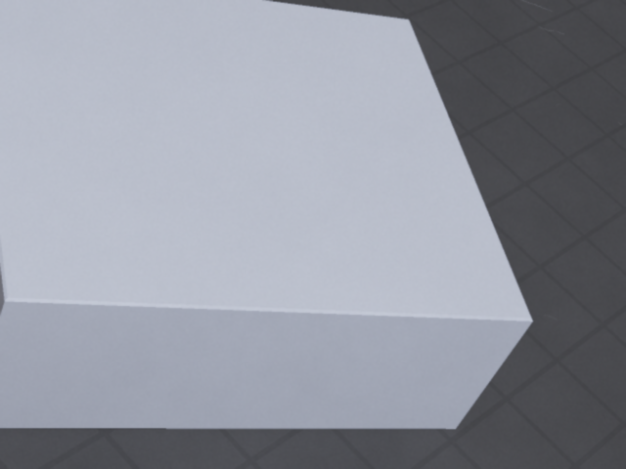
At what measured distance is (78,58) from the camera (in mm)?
509

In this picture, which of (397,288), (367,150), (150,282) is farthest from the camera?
(367,150)

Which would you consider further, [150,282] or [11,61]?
[11,61]

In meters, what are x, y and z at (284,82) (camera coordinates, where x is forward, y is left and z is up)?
(0.541, 0.011, 0.058)

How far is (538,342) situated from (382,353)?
124mm

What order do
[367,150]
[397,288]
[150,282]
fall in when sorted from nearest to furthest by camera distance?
[150,282] → [397,288] → [367,150]

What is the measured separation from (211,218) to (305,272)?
0.120 ft

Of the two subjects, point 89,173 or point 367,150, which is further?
point 367,150

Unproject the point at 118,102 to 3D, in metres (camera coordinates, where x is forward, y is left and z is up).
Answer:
(0.500, 0.069, 0.047)

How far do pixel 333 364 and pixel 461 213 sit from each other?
0.08 metres

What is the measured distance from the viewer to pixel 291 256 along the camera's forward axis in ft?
1.57

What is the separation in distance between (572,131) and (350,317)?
0.28m

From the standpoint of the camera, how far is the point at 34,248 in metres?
0.44

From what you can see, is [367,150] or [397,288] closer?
[397,288]

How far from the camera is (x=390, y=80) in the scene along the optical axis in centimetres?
56.5

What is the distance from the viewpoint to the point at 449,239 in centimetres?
51.2

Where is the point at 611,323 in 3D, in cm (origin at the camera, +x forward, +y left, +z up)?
(61.9, -13.1, -3.9)

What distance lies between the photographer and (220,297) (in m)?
0.45

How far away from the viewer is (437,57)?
711mm

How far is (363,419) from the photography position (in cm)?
52.3

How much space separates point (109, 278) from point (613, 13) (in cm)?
45.1

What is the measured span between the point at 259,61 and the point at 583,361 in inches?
7.43

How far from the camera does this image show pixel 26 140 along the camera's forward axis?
47.2 cm
